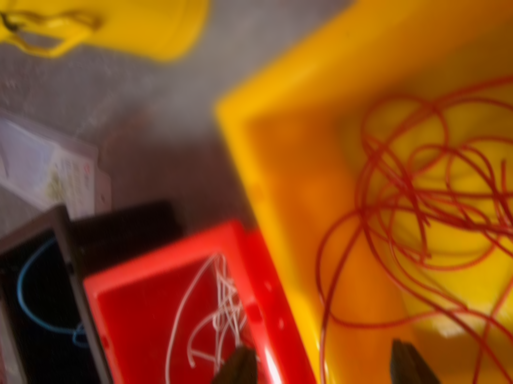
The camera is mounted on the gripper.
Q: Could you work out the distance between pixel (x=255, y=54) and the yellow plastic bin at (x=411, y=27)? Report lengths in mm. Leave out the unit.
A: 128
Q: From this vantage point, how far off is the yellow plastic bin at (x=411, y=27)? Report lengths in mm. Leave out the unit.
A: 89
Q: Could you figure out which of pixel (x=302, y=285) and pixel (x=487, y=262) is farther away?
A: pixel (x=487, y=262)
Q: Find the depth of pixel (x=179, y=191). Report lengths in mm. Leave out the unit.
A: 265
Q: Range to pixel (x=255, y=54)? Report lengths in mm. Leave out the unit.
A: 204
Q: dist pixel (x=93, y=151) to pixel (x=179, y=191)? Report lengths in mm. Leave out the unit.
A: 108
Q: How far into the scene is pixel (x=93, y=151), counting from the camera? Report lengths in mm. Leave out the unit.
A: 323
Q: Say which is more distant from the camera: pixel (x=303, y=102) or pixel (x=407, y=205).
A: pixel (x=407, y=205)
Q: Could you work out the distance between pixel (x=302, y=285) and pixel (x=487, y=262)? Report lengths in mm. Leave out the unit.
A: 97
